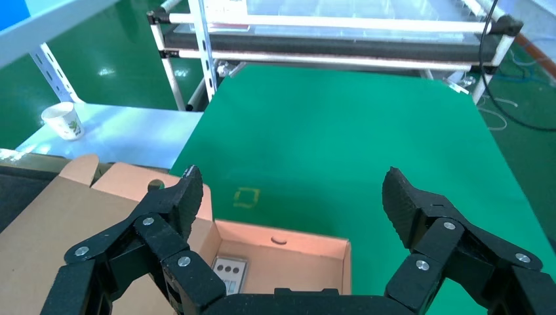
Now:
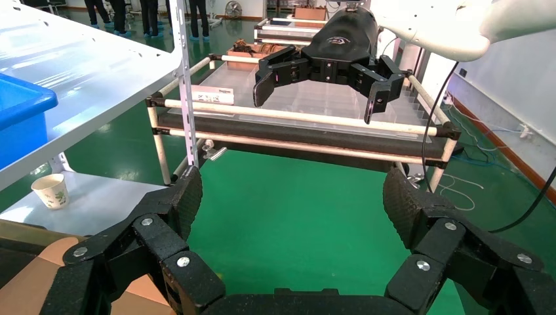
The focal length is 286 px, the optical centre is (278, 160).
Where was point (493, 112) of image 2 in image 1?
[537, 18]
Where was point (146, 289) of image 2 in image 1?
hidden
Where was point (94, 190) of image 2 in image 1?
[107, 120]
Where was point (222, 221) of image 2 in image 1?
[253, 137]
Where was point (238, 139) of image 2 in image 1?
[256, 56]
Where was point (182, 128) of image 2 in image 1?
[192, 48]
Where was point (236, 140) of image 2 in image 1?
[253, 57]
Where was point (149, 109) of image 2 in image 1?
[153, 27]
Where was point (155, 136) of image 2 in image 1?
[164, 60]
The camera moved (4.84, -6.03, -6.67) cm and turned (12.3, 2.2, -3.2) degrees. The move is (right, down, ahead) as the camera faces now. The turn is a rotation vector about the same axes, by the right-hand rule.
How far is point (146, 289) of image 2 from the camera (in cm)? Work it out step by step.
Match in image 1: hidden, so can't triangulate
Estimated depth ≈ 41.5 cm
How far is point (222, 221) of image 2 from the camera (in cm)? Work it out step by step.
Match in image 1: (253, 137)
Lens distortion: small
Corrected for the turn = (253, 137) rotated by (-12.3, -2.2, 3.2) degrees = (241, 197)
Parallax in y = 197 - 221 = -24 px
Pixels from centre = 197 - 160 = 37 px
Depth = (focal length · move down - pixels from centre · move ahead) / parallax = (286 · (-6.03) - 37 · (-6.67)) / (-24) = (-1724.58 - (-246.79)) / (-24) = -1477.79 / (-24) = 61.6 cm
